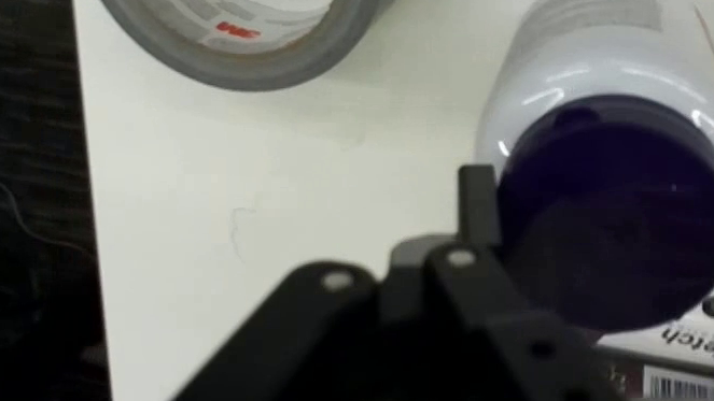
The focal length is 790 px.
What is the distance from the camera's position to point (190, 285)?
0.39m

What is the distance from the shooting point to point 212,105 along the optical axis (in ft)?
1.10

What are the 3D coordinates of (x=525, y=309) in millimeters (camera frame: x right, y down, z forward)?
(23, 15, 105)

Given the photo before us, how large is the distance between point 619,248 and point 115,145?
0.26 m

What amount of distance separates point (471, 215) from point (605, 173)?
2.8cm

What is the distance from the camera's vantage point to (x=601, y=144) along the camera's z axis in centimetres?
14.5

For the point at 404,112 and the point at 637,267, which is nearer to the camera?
the point at 637,267

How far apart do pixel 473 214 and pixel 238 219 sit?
0.759ft

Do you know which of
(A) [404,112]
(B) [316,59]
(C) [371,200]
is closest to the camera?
(B) [316,59]

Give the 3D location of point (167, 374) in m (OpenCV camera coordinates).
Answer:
(-0.092, 0.086, 0.421)

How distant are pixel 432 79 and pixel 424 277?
0.19 metres

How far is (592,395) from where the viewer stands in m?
0.09

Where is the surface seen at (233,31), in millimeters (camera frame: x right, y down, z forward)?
(-43, -60, 283)

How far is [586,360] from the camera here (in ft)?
0.30

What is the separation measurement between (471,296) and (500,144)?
0.209 ft

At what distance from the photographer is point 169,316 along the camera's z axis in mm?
402

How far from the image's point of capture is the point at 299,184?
1.128 ft

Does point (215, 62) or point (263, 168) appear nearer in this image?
point (215, 62)

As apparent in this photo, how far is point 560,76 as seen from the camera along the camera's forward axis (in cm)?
16.4

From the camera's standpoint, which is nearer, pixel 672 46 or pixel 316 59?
pixel 672 46

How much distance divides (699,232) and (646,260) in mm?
11

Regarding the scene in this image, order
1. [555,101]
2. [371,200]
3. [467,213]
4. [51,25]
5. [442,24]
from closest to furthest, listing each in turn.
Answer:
[467,213] → [555,101] → [442,24] → [371,200] → [51,25]

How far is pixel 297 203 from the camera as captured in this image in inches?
13.74
